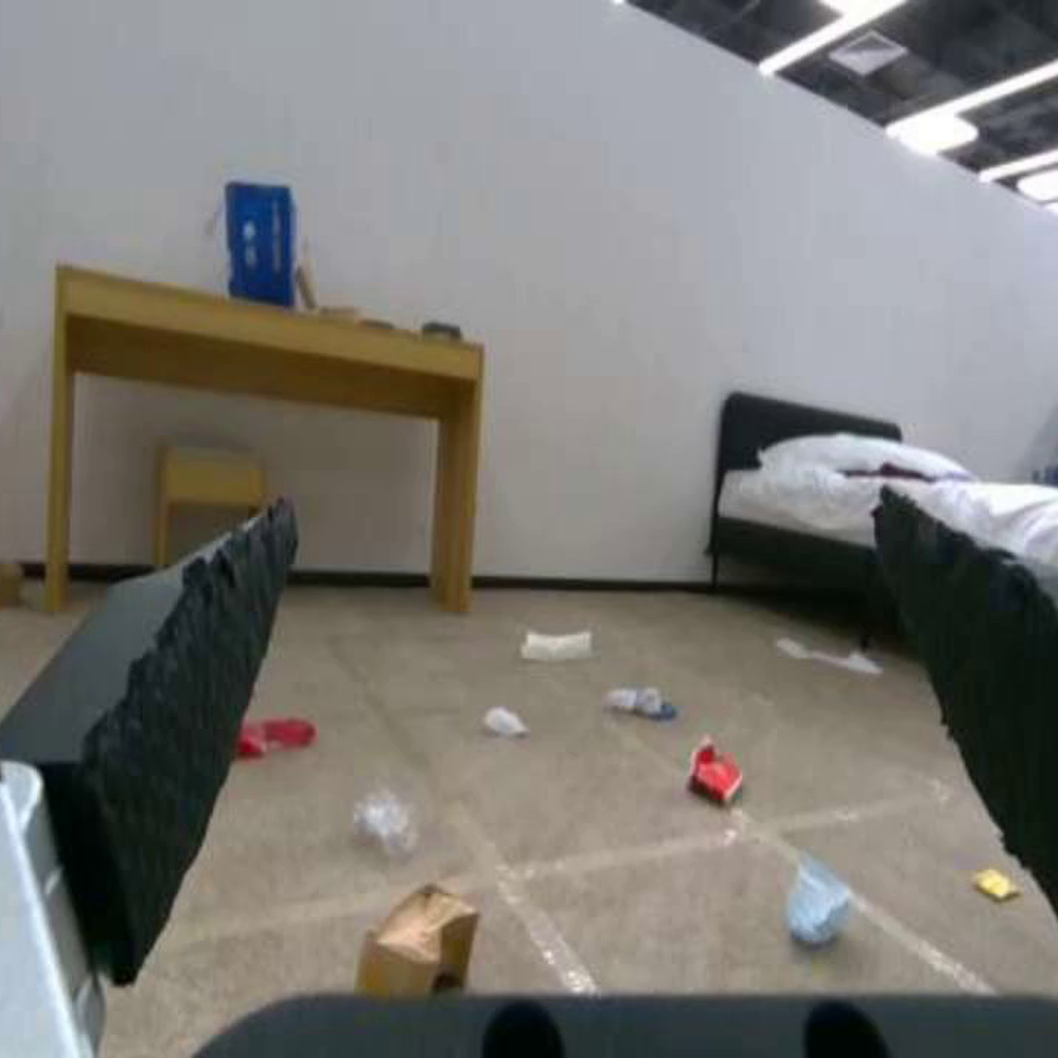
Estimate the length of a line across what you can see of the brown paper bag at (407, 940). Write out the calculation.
Actual span ≈ 12.5 cm
Endpoints: (368, 933), (470, 953)
Span in pixels = √((470 − 368)² + (953 − 933)²) = 104 px
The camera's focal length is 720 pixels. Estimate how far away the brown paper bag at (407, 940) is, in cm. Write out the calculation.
Depth = focal length × actual span / span in pixels = 720 × 12.5 / 104 = 86.5 cm
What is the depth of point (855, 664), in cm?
268.7
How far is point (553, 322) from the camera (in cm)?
332.4
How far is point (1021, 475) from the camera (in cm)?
501.0
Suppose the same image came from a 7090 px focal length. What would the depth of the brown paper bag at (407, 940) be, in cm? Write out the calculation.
Depth = focal length × actual span / span in pixels = 7090 × 12.5 / 104 = 852.2 cm
